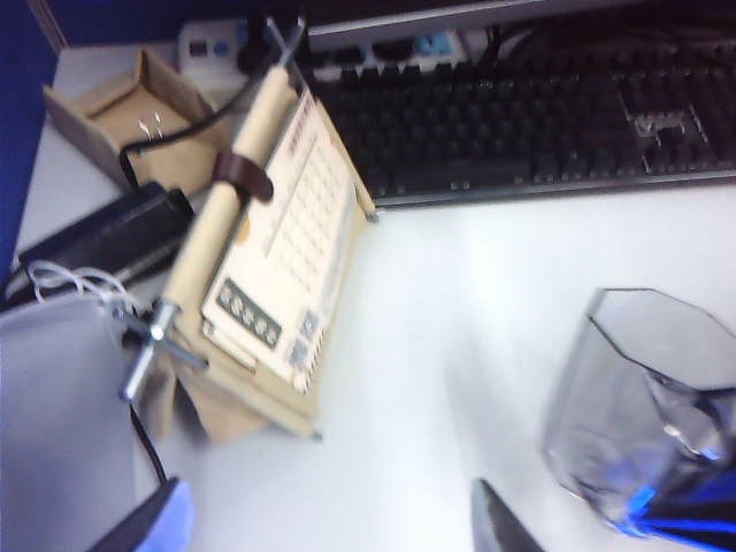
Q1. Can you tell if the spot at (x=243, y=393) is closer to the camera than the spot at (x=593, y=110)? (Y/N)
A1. Y

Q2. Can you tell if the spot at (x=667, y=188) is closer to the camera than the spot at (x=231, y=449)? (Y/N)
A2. N

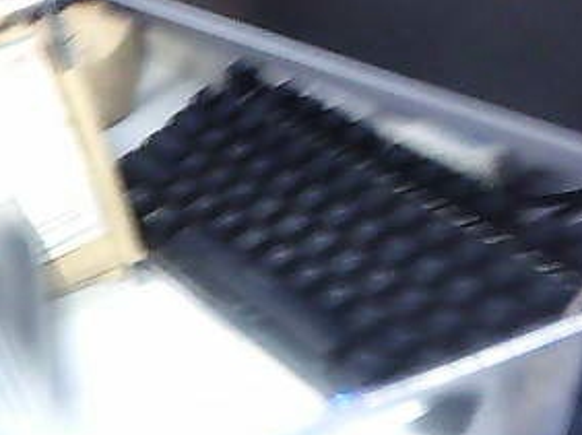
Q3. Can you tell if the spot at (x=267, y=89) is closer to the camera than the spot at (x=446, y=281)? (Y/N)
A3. N

